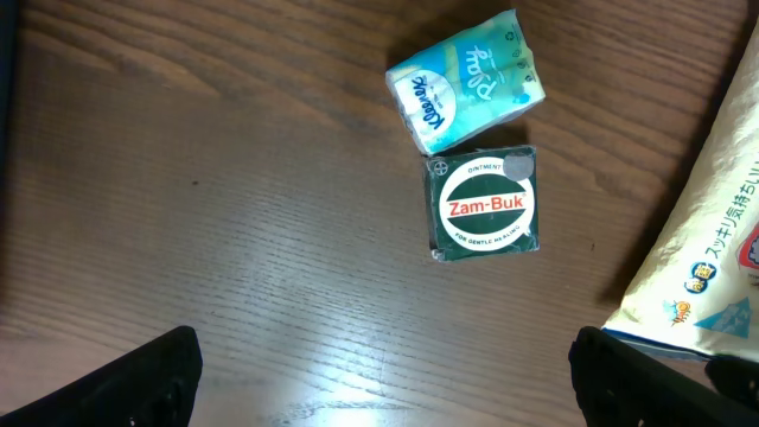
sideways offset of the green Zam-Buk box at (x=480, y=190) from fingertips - Right by 6 centimetres.
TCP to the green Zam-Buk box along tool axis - 14 centimetres.
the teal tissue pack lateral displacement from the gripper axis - Right by 4 centimetres.
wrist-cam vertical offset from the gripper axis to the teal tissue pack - Up by 4 centimetres.
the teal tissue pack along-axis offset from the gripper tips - 14 centimetres.
